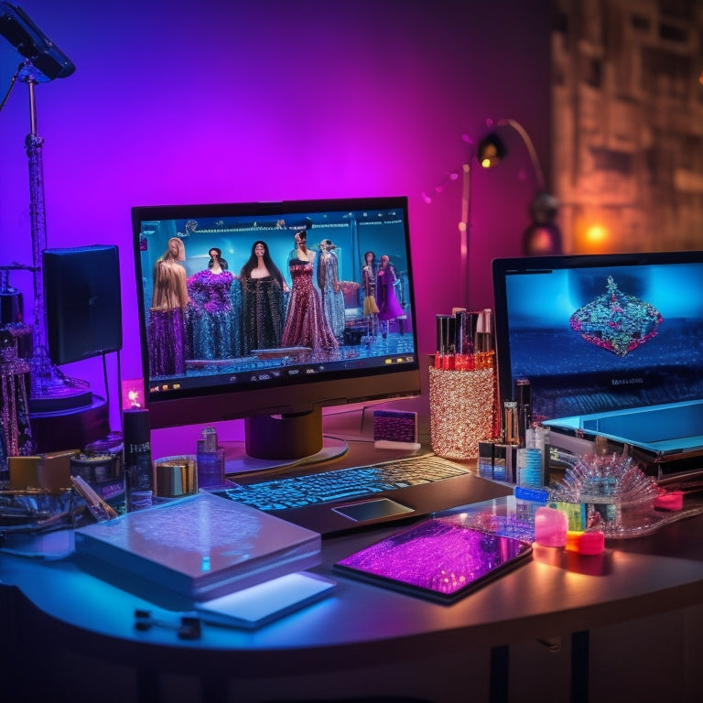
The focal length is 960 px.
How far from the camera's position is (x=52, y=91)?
5.71 ft

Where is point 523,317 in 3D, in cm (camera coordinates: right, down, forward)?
(31, -6, 173)

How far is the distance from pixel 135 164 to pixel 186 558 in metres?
0.96

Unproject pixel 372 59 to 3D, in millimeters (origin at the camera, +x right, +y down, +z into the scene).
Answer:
(45, -644, 2104)

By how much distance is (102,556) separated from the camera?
1177mm

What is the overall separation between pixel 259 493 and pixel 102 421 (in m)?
0.33

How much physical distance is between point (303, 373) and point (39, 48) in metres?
0.70

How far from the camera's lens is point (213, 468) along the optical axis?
1.58 m

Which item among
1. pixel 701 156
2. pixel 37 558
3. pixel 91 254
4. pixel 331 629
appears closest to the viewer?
pixel 331 629

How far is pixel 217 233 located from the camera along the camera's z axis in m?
1.64

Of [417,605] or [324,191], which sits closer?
[417,605]

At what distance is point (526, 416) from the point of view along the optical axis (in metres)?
1.65

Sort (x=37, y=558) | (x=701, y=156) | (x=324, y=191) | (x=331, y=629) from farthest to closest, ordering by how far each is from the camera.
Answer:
1. (x=701, y=156)
2. (x=324, y=191)
3. (x=37, y=558)
4. (x=331, y=629)

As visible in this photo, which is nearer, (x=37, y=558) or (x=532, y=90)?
(x=37, y=558)

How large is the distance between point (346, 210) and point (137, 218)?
388mm

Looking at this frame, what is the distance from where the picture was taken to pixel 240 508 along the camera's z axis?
1.32m

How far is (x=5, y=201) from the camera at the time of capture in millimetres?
1705

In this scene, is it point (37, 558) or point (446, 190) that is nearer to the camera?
point (37, 558)

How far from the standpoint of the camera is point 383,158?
7.04ft

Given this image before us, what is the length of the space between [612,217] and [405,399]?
80 centimetres

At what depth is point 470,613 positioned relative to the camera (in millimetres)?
1050

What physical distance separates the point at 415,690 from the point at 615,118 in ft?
5.07

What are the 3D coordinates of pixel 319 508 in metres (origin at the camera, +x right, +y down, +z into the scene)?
(-0.05, 0.23, 1.40)
